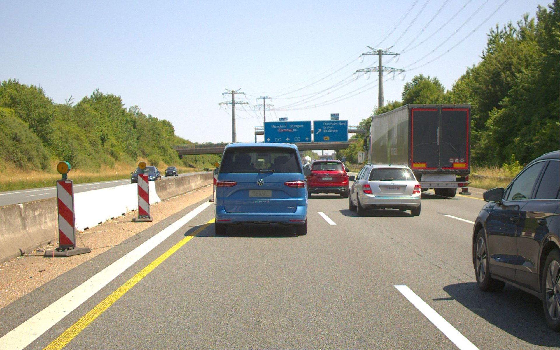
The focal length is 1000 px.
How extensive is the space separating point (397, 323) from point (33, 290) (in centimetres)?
453

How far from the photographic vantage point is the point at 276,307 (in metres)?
10.4

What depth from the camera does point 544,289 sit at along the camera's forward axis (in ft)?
30.6

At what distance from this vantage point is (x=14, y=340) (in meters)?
8.33

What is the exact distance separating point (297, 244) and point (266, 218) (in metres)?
1.43

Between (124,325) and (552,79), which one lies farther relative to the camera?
(552,79)

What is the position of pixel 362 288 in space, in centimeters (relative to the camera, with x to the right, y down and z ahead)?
(101, 138, 1195)

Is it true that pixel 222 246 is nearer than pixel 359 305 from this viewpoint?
No

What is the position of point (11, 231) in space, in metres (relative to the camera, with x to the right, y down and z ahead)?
(-4.15, 0.92, 15.54)

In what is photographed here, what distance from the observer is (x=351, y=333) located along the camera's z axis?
28.9 ft

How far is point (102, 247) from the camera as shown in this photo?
1683 centimetres

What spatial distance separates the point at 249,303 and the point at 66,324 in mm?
2204

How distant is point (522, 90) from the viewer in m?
75.6

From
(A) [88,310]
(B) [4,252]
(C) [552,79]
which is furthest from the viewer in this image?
(C) [552,79]

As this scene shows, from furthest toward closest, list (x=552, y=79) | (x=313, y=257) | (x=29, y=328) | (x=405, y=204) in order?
1. (x=552, y=79)
2. (x=405, y=204)
3. (x=313, y=257)
4. (x=29, y=328)

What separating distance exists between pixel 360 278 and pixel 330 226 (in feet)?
32.9

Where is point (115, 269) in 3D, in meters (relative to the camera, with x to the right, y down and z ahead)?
(-2.24, 1.35, 13.78)

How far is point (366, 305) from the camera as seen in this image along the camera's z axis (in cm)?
1067

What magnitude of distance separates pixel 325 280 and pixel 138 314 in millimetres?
3496

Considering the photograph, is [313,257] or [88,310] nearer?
[88,310]

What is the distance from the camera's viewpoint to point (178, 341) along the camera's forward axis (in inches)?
332

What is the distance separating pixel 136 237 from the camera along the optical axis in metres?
19.5

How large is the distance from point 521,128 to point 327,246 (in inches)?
2107
